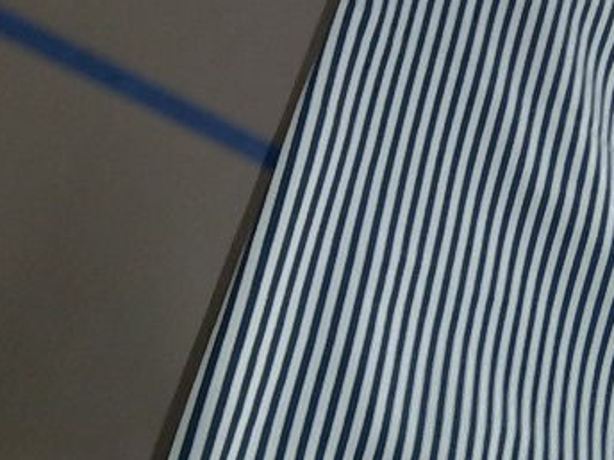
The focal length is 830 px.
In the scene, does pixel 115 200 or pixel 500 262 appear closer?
pixel 115 200

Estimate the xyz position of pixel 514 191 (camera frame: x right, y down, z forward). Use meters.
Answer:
(0.087, -0.016, 0.345)

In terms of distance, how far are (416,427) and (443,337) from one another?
0.038m

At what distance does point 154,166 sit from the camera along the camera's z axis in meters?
0.290

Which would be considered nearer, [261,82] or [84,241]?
[84,241]

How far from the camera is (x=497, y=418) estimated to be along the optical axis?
308 mm

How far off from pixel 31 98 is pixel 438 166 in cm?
15.1

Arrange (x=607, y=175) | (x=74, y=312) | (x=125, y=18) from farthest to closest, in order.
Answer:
(x=607, y=175)
(x=125, y=18)
(x=74, y=312)

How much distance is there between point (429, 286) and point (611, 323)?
0.088 metres

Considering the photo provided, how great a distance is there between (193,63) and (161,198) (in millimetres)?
54

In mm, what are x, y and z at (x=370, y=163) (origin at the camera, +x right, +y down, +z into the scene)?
(24, -25, 320)

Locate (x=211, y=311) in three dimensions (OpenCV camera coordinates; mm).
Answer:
(-32, 27, 280)

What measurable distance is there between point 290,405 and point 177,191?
82 mm

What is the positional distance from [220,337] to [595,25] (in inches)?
9.35

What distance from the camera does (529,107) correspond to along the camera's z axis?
359mm

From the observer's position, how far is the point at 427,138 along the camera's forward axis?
33.5 centimetres

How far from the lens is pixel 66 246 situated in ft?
0.885

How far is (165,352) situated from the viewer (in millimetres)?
270

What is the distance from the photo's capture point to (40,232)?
0.268m

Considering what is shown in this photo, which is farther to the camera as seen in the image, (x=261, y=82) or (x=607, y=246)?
(x=607, y=246)

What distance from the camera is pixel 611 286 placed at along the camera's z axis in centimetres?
34.5

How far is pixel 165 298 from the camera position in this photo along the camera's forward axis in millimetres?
276

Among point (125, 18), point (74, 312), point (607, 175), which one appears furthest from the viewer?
point (607, 175)
